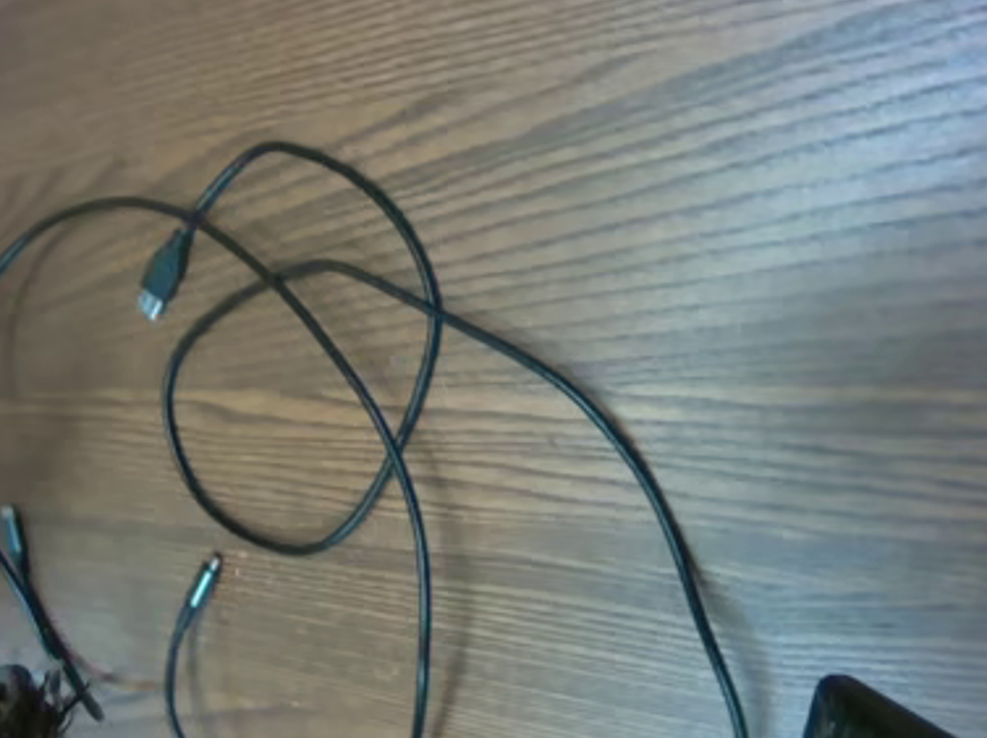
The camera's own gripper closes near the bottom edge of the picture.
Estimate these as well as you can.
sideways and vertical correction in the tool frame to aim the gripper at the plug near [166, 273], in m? It's 0.136 m to the left and 0.043 m down.
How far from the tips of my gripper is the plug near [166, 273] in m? Around 0.361 m, I'd say.
